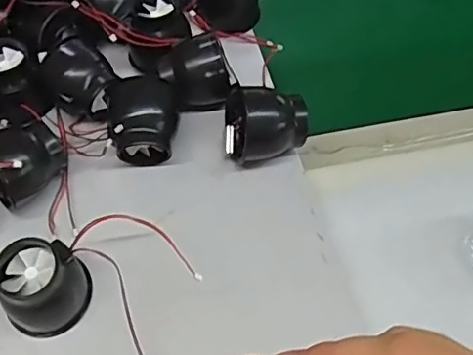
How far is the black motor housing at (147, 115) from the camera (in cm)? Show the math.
Opposite edges: (143, 75), (143, 166)
Real size ≈ 6.9 cm
Size in the image = 166 − 75 = 91 px
Focal length ≈ 570 px
Distance from the camera = focal length × real size ÷ size in the image = 570 × 6.9 ÷ 91 = 43.2 cm
